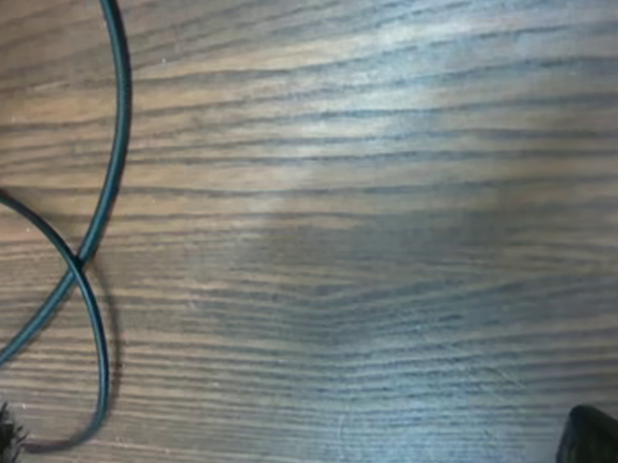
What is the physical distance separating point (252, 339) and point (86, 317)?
0.06 meters

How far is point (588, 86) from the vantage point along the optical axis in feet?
0.48

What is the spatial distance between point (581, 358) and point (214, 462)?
12.6 cm

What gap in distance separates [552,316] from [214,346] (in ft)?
0.35

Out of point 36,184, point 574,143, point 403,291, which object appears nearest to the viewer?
point 574,143

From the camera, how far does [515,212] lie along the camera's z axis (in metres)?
0.16

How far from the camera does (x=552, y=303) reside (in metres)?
0.16

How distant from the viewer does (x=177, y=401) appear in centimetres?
20.3

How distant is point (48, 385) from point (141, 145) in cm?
10.3

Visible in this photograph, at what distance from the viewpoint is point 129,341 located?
0.20 m

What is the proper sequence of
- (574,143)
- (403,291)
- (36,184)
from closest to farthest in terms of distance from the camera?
(574,143), (403,291), (36,184)

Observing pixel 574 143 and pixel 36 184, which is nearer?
pixel 574 143

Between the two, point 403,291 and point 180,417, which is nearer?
point 403,291

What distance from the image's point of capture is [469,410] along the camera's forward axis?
175 millimetres

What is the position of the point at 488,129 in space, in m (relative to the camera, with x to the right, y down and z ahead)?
(0.048, -0.028, 0.156)

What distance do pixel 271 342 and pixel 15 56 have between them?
0.422ft

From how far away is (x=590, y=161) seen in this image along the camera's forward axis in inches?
5.96

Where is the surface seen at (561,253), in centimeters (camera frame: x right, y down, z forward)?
(6.8, 0.6, 15.8)

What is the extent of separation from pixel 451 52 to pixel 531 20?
0.02 metres

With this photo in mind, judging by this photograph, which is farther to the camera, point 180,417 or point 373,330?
point 180,417

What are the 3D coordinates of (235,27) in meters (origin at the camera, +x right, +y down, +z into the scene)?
(-0.021, -0.060, 0.168)

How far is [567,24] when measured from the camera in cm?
14.6

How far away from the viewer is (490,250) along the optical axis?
0.16 metres
